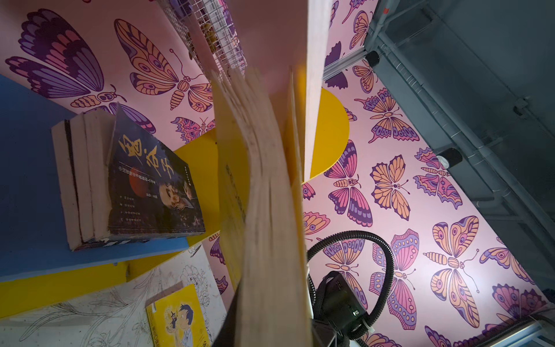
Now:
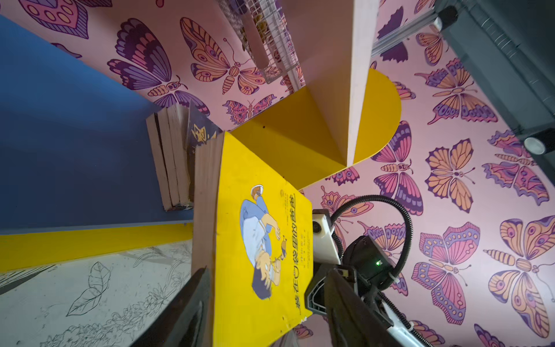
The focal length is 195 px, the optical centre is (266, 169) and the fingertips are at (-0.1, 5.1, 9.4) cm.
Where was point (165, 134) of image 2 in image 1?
[78, 146]
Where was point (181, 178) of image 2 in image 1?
[99, 203]
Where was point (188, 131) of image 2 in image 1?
[113, 142]
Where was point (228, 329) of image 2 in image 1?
out of view
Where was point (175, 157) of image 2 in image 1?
[91, 175]
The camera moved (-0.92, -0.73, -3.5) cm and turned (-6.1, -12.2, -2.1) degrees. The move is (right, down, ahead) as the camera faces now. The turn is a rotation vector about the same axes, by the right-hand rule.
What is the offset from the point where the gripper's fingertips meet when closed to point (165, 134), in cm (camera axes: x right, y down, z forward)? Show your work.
Same point in image 1: (78, 146)
Lens distortion: small
Corrected for the turn = (78, 146) rotated by (6.1, 12.2, 2.1) degrees = (144, 125)
Parallax in x = 144 − 165 = -21 px
Pixels from centre = 144 − 266 = -122 px
Depth = (focal length × move right − pixels from centre × move ahead) ÷ parallax = (195 × (-0.92) − (-122) × (-3.5)) ÷ (-21) = (-179.4 − 427) ÷ (-21) = -606.4 ÷ (-21) = 28.9 cm
Right of the camera ≈ -15.0 cm
Down from the camera ≈ -4.8 cm
From the fingertips = (right, down, depth) − fingertips = (-15.0, -4.8, 28.9) − (-0.1, 5.1, 9.4) = (-14.9, -9.9, 19.5) cm
Between the fingers? no
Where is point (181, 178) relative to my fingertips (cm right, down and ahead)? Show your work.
Same point in image 1: (99, 203)
Lens distortion: small
Corrected for the turn = (99, 203) rotated by (6.1, 12.2, 2.1) degrees = (161, 174)
Parallax in x = 161 − 181 = -20 px
Pixels from centre = 161 − 266 = -105 px
Depth = (focal length × move right − pixels from centre × move ahead) ÷ parallax = (195 × (-0.92) − (-105) × (-3.5)) ÷ (-20) = (-179.4 − 367.5) ÷ (-20) = -546.9 ÷ (-20) = 27.3 cm
Right of the camera = (x − centre x) × depth ÷ focal length = (181 − 266) × 27.3 ÷ 195 = -11.9 cm
Down from the camera = (y − centre y) × depth ÷ focal length = (178 − 169) × 27.3 ÷ 195 = 1.3 cm
From the fingertips = (right, down, depth) − fingertips = (-11.9, 1.3, 27.3) − (-0.1, 5.1, 9.4) = (-11.8, -3.8, 17.9) cm
Between the fingers? no
